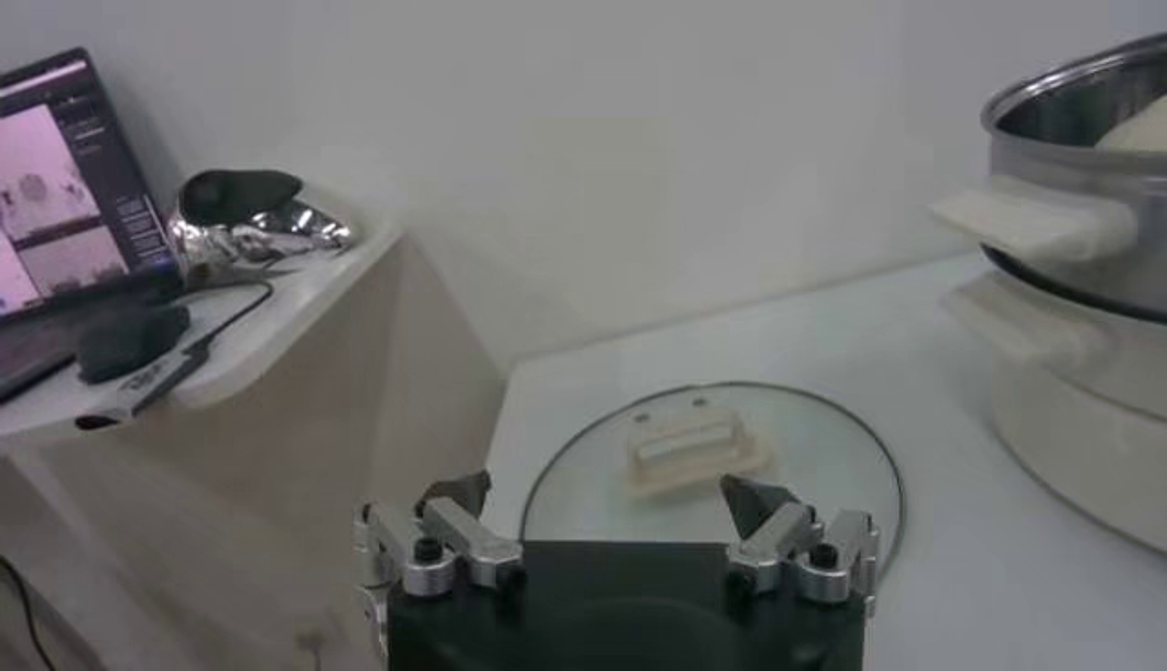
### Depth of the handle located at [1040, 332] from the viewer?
Roughly 299 millimeters.

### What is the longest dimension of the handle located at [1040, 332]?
Roughly 78 millimeters.

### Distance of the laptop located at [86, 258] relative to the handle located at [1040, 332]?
Roughly 887 millimeters.

